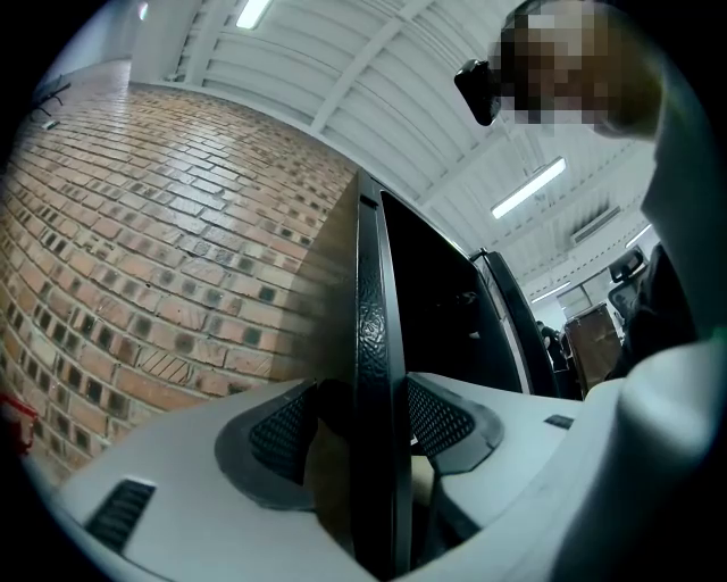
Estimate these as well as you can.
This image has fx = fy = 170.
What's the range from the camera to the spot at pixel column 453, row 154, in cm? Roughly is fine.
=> I'd say 154 cm.
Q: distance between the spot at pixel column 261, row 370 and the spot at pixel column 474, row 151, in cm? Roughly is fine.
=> About 253 cm.
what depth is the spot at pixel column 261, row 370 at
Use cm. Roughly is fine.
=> Maybe 33 cm.
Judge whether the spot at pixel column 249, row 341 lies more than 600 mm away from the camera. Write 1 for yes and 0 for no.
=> 0
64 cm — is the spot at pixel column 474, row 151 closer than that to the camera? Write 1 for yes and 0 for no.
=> 0
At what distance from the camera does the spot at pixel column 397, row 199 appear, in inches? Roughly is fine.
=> Estimated at 9 in.
